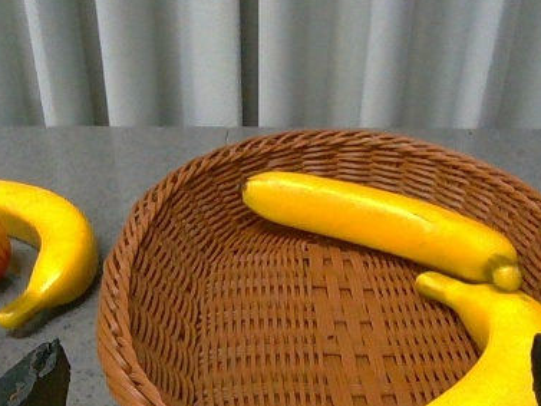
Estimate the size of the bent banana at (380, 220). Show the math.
Actual size ~ 17.7 cm
Edges: (247, 180), (516, 262)
Size in pixels = sqrt((516 - 247)**2 + (262 - 180)**2) = 281 px
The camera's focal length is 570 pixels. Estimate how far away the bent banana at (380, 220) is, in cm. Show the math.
Distance = focal length * actual size / size in pixels = 570 * 17.7 / 281 = 35.9 cm
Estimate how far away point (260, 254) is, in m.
0.397
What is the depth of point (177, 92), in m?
0.686
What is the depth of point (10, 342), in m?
0.338
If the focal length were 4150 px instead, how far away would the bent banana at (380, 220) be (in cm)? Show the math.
Distance = focal length * actual size / size in pixels = 4150 * 17.7 / 281 = 261.4 cm
